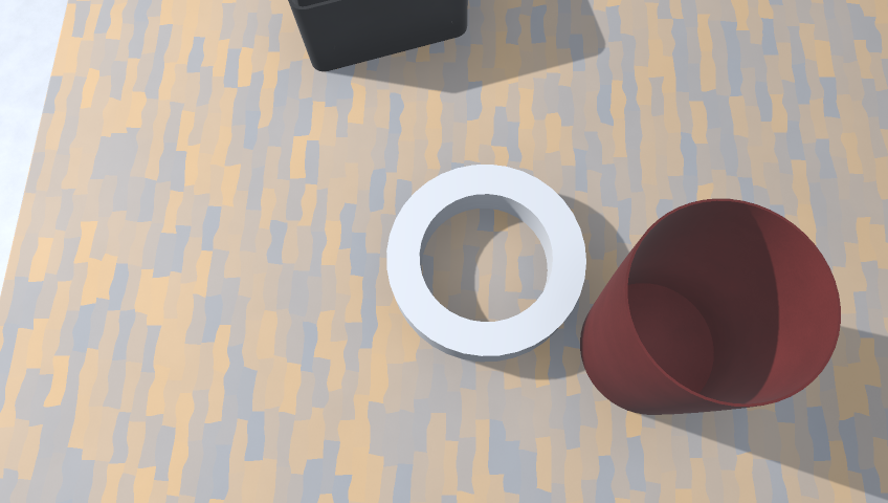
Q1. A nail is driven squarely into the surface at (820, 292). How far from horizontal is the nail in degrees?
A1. 1

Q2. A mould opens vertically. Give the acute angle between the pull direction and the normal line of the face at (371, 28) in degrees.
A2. 90

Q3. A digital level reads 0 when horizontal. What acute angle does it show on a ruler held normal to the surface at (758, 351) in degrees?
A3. 2

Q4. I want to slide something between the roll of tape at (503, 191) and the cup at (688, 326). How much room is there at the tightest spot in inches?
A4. 0.3

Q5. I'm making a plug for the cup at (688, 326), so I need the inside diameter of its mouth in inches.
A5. 3.3

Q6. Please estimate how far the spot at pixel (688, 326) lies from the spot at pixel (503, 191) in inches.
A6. 5.2

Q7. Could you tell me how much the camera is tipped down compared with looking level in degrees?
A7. 73

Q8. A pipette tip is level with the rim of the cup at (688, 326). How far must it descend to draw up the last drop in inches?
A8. 4.9

